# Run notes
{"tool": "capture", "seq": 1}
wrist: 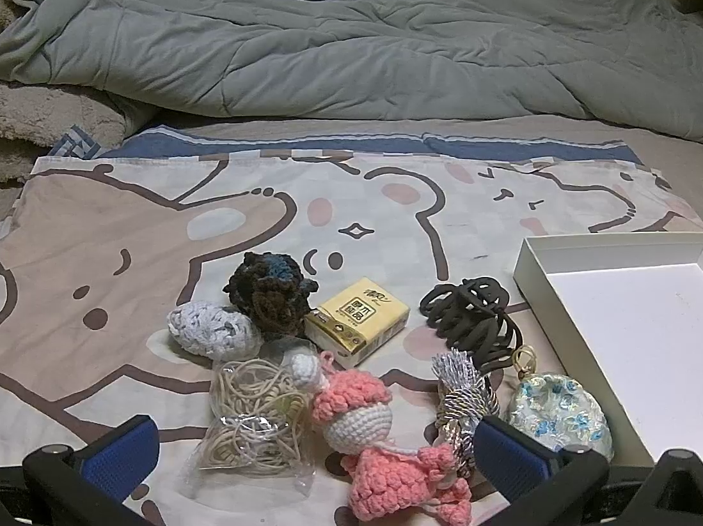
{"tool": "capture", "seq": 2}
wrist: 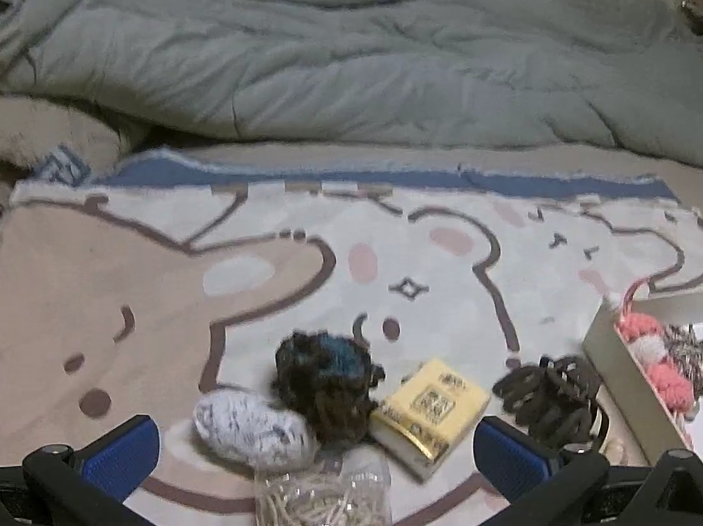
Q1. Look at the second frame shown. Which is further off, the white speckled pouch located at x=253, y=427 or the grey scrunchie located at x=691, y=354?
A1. grey scrunchie

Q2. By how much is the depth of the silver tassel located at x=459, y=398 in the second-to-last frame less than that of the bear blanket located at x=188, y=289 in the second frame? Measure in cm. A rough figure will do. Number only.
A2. 9

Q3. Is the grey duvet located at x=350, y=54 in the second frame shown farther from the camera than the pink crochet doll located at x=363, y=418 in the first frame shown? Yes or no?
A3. yes

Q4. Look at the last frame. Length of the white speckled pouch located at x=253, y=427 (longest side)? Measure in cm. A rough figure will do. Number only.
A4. 8

